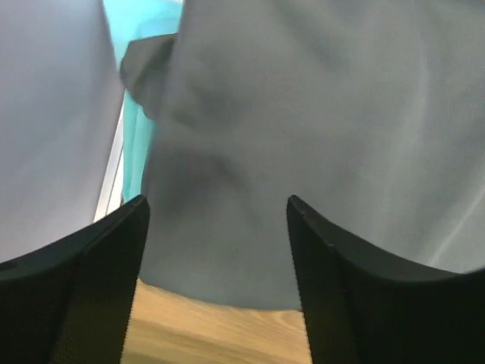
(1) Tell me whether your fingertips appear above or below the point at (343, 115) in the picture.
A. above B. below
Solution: B.
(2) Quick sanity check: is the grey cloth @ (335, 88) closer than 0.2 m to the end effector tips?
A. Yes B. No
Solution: A.
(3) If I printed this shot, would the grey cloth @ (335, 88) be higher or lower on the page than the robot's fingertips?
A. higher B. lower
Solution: A.
